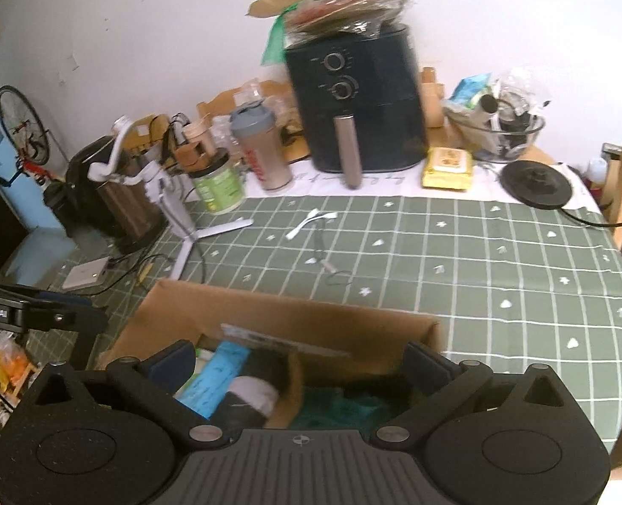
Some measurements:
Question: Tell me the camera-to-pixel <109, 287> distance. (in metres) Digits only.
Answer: 0.587

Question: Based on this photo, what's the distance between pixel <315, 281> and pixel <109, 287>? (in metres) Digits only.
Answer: 0.459

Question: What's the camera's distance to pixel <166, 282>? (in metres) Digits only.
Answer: 0.285

